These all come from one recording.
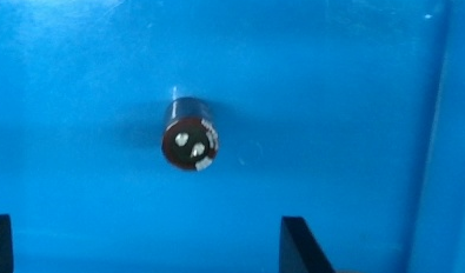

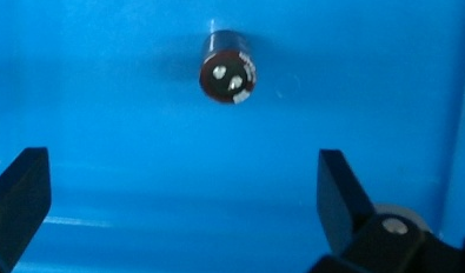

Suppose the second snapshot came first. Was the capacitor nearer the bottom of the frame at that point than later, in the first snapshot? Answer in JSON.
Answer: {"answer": "no"}
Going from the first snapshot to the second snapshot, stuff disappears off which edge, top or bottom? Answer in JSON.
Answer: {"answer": "top"}
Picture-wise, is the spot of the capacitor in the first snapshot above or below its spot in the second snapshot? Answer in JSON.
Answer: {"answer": "below"}
